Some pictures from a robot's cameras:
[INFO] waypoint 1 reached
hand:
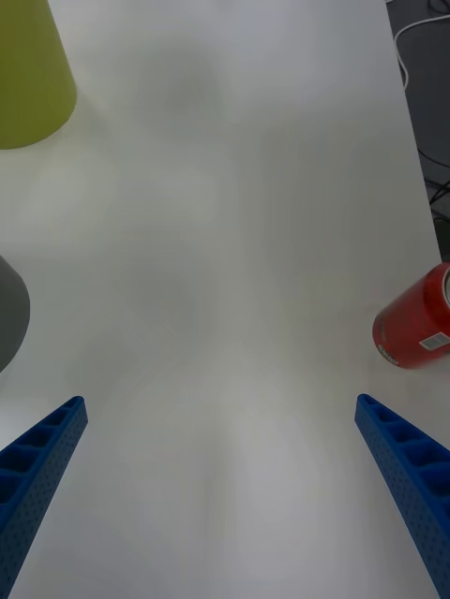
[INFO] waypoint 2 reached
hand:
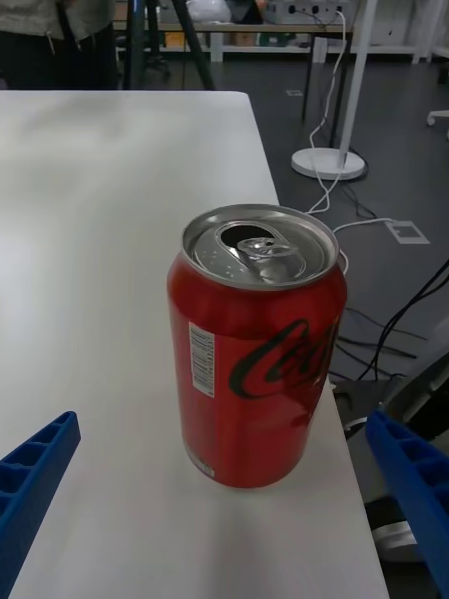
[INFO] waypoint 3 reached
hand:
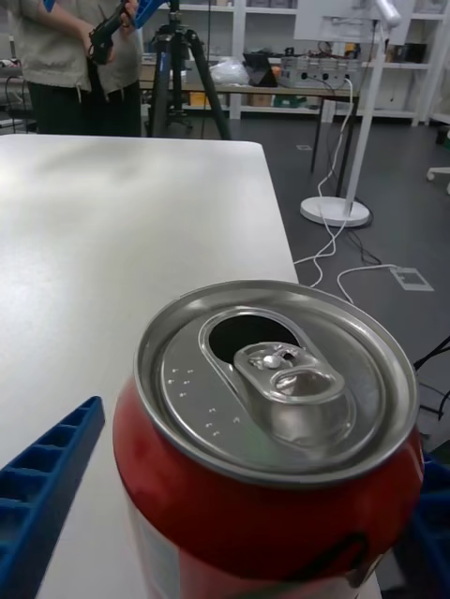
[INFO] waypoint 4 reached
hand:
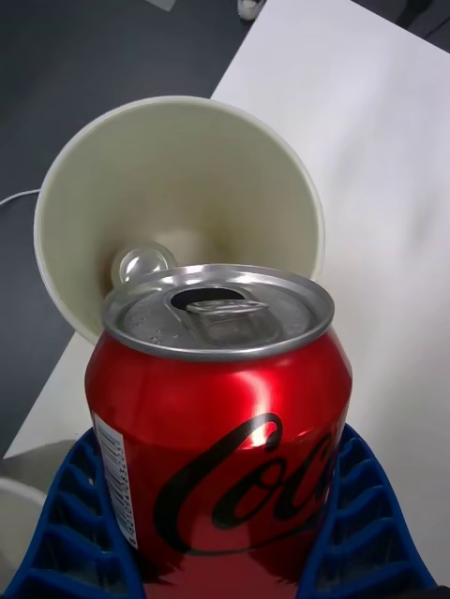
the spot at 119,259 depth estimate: 393mm
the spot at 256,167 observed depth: 320mm
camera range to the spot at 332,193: 548mm
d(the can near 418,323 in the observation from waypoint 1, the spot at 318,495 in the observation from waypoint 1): 169mm
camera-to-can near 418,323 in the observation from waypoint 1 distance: 279mm
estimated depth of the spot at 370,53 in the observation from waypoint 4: 601mm
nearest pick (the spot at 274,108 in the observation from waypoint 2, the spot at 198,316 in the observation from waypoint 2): the spot at 198,316 in the observation from waypoint 2
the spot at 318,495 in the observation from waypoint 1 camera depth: 316mm
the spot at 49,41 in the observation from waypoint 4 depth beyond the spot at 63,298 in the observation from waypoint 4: 1150mm
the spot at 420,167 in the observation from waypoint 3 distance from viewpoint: 3405mm
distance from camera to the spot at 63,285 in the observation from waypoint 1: 391mm
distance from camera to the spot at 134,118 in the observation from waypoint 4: 285mm
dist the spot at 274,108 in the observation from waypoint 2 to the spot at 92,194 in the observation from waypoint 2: 3626mm
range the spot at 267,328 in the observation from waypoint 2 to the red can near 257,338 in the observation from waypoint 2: 4mm
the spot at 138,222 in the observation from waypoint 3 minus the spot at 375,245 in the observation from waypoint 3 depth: -1652mm
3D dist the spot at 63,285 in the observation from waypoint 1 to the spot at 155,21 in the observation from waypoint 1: 425mm
